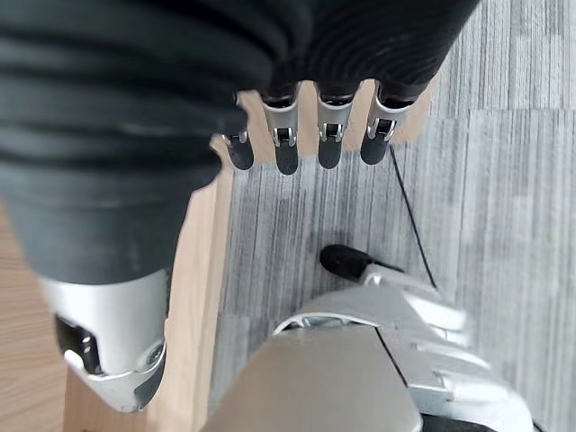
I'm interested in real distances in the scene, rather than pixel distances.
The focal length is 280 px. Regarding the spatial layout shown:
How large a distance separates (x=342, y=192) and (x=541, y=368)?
0.494 meters

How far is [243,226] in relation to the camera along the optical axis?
27.15 inches

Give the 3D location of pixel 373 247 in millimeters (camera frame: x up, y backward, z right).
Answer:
(-36, -607, 213)

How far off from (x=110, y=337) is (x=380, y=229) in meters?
0.601

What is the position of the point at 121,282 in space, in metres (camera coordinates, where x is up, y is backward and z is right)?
(-0.011, -0.063, -0.034)

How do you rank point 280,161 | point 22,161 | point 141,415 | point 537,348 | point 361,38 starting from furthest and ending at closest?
1. point 141,415
2. point 537,348
3. point 280,161
4. point 361,38
5. point 22,161

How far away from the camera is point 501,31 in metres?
0.566

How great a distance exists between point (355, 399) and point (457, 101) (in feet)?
2.173

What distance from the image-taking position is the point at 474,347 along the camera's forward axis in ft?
1.793

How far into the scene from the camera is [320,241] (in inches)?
25.12

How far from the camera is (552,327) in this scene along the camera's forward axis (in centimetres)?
51.7

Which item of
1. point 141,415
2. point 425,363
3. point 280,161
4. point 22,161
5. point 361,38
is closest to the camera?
point 22,161

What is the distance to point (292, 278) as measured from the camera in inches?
25.50

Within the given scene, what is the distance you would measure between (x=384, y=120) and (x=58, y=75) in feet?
0.429

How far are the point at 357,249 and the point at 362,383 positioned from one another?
504mm

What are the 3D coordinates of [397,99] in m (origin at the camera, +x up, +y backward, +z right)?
(0.053, -0.116, 0.050)

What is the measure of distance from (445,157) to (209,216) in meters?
0.513

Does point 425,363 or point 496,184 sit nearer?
point 425,363

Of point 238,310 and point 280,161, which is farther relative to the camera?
point 238,310

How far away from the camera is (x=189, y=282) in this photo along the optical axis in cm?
64.5

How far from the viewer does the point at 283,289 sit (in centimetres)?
65.1

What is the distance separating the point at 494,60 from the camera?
56.8cm

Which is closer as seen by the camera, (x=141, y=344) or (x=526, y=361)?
(x=141, y=344)
